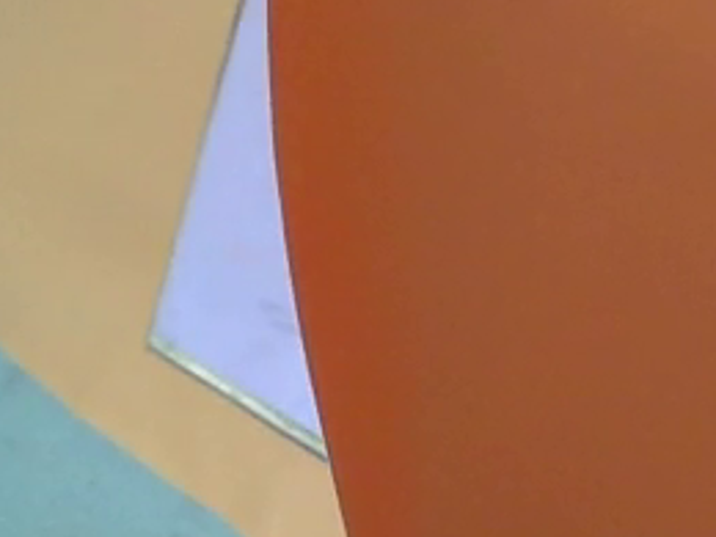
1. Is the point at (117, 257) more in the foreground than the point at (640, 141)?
No.
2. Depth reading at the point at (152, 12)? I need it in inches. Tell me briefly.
I'd estimate 12.5 in.
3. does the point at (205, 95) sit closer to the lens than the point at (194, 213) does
No.
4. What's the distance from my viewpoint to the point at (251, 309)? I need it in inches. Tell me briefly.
About 7.5 in from the camera.
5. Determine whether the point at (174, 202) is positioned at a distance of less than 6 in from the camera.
No.
